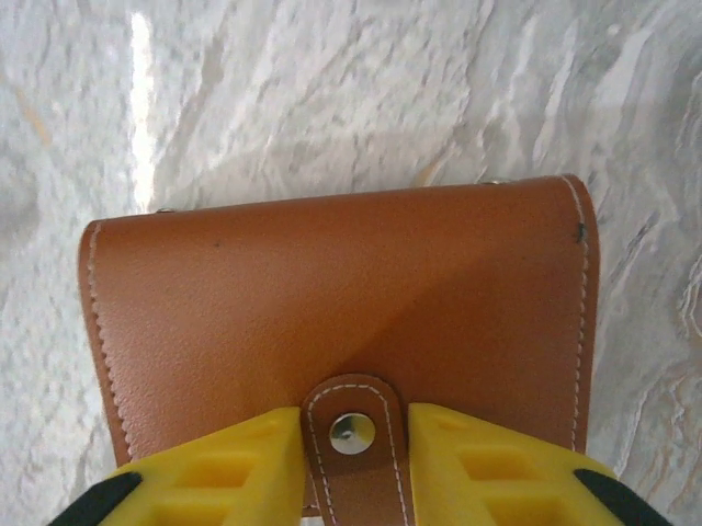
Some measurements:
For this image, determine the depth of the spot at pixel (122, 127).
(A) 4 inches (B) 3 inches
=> (A)
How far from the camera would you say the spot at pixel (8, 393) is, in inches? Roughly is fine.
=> 4 inches.
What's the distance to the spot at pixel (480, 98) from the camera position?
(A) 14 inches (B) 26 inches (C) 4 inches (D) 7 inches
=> (C)
